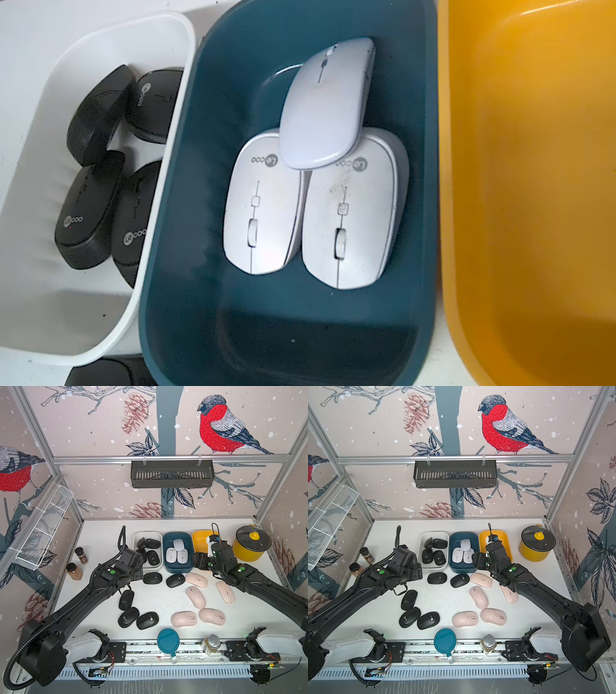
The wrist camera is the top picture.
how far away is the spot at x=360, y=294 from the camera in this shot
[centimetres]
26.8 cm.
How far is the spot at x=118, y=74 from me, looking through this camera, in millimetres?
378 mm.
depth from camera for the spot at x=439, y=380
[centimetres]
23.8 cm.
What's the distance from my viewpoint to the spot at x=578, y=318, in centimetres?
22.1 cm.
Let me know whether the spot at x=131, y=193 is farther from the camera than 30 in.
No.
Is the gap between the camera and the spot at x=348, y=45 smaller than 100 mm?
No.
